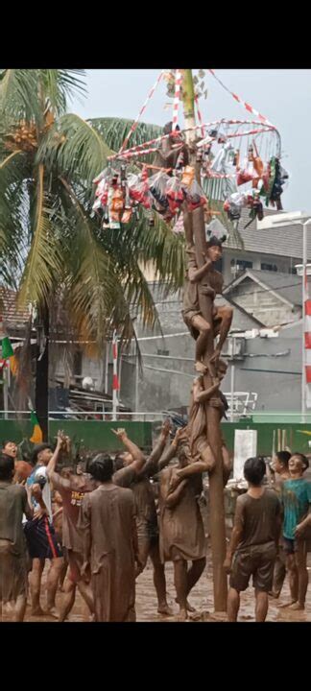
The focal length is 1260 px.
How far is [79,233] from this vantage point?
17156mm

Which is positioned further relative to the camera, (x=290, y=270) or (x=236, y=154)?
(x=290, y=270)

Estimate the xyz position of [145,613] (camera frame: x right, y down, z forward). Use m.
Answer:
(-0.10, 2.62, 12.30)

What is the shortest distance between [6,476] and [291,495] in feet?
11.2

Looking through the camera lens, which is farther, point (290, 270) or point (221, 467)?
point (290, 270)

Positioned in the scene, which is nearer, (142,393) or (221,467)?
(221,467)

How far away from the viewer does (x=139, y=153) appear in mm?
11461

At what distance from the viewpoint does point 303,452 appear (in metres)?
22.2

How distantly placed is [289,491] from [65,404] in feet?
56.1

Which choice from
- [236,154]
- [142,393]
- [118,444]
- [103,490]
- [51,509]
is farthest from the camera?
[142,393]

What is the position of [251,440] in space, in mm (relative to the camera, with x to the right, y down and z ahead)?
(1599, 1599, 21094)

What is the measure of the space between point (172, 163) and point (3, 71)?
20.5ft

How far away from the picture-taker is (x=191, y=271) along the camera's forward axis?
38.0ft

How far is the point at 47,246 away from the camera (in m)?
16.6

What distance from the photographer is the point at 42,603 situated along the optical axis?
12.8 meters

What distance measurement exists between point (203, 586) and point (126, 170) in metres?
5.41

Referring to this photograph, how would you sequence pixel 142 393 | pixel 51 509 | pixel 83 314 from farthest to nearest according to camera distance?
1. pixel 142 393
2. pixel 83 314
3. pixel 51 509

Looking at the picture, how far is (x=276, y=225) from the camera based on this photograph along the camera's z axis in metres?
27.5

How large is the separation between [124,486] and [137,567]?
843 millimetres

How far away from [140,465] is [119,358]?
16.7 meters

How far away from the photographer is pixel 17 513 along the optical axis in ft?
32.8

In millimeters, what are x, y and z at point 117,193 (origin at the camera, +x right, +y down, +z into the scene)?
(-338, -1357, 11234)

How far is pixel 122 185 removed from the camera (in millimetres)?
11250
